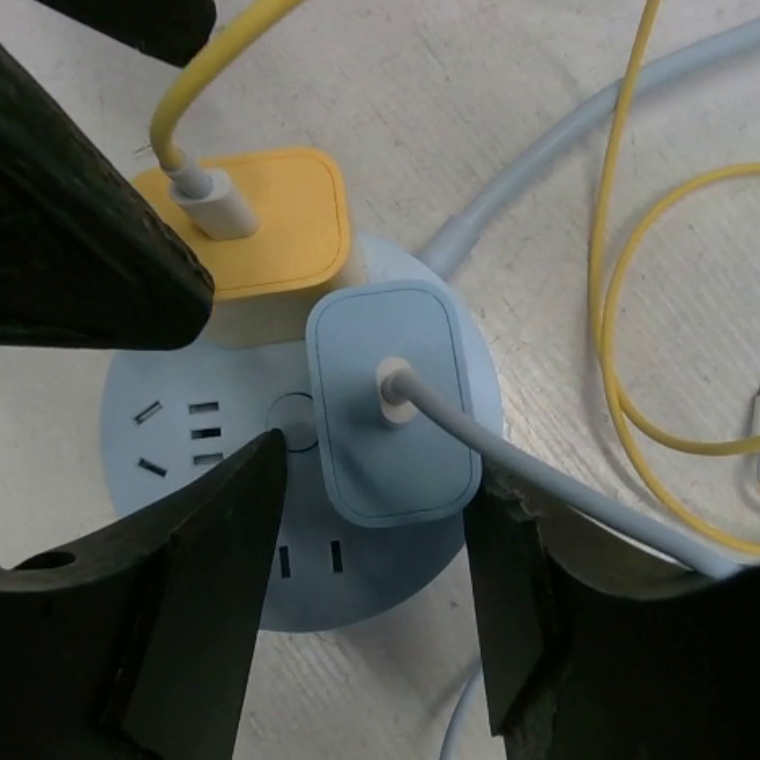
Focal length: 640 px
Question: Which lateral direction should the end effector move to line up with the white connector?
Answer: left

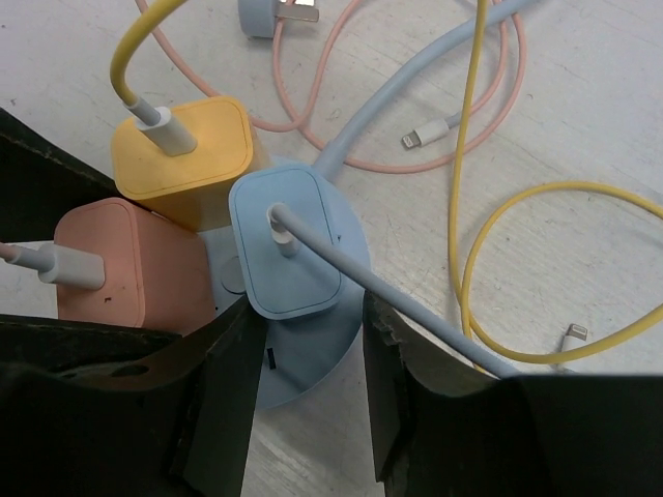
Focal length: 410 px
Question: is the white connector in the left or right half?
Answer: right

